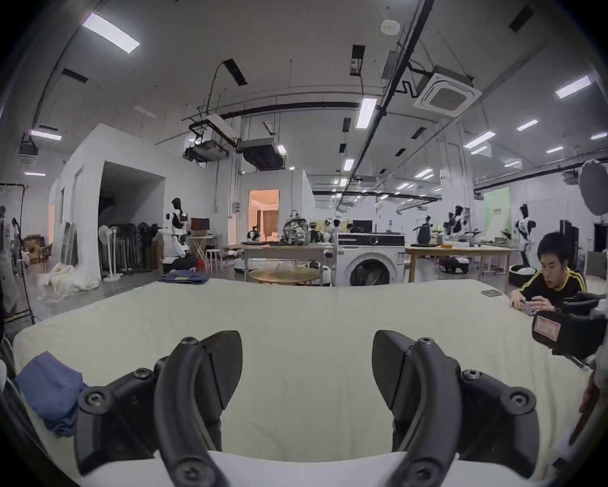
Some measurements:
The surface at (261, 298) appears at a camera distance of 80 centimeters.
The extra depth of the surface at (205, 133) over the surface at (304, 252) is 307 centimeters.
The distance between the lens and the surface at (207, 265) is 418 centimeters.
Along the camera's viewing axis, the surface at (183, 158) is 454 centimeters out.
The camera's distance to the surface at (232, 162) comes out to 589 centimeters.
